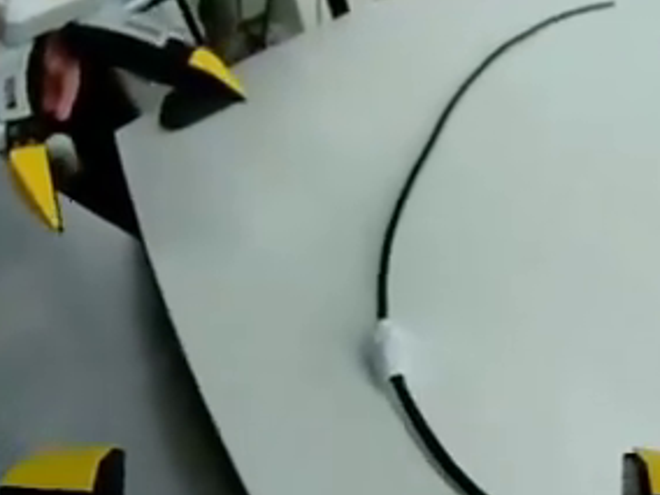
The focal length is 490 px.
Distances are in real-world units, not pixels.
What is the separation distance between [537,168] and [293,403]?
0.771 feet

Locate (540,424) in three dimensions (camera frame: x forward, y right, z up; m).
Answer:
(0.215, 0.102, -0.088)

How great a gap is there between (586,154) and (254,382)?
0.28m

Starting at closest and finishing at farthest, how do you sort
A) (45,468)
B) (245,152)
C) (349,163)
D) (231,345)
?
(45,468)
(231,345)
(349,163)
(245,152)

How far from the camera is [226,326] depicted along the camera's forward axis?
31.1 cm

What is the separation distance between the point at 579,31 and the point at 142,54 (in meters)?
0.45

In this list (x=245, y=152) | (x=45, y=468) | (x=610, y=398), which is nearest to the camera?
(x=45, y=468)

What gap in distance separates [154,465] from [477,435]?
0.587 feet

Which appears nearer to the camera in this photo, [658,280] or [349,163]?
[658,280]

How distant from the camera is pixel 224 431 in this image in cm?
26.1

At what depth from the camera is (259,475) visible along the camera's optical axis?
23.6 cm

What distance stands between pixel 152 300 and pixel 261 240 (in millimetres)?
105

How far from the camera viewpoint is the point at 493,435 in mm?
219

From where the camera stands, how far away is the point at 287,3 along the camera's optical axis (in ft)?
6.97

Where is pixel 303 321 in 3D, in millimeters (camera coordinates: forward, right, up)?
(299, -16, -46)

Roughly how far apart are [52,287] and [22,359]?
70mm

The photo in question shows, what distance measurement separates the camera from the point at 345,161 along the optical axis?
398 millimetres

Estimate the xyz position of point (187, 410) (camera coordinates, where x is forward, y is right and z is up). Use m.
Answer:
(0.290, -0.091, -0.103)

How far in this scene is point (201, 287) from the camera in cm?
34.3

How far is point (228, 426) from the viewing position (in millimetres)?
262

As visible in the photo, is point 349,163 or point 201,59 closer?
point 201,59

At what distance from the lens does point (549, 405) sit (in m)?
0.22
